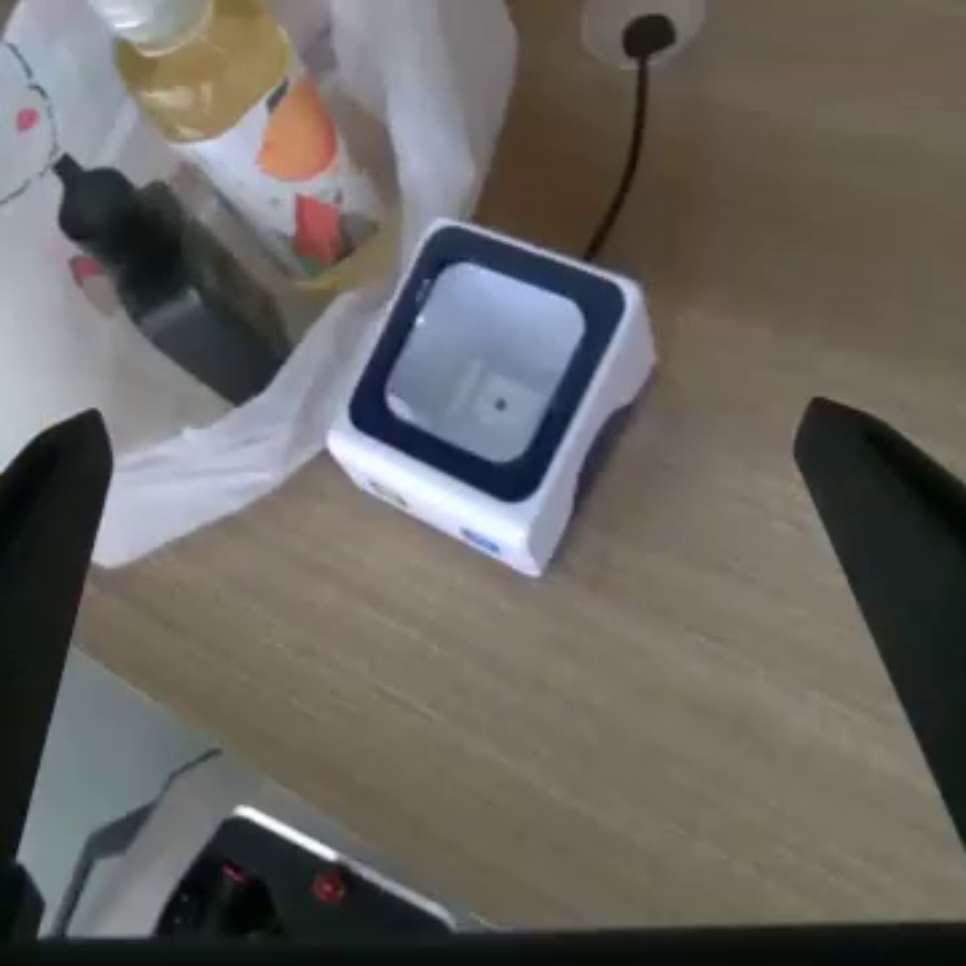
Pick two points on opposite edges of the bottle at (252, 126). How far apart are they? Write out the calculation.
Physical size: about 5.7 cm
Opposite edges: (194, 162), (316, 88)
Apparent size = sqrt((316 - 194)^2 + (162 - 88)^2) = 143 px
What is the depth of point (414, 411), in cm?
33.6
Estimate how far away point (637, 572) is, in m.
0.349
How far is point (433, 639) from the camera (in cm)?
36.5
